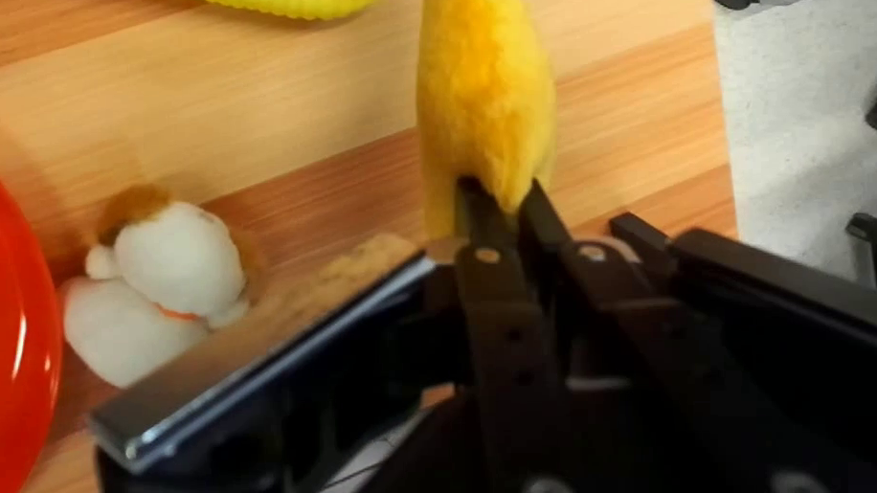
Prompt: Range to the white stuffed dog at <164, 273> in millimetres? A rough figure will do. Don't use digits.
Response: One hundred ninety-four millimetres

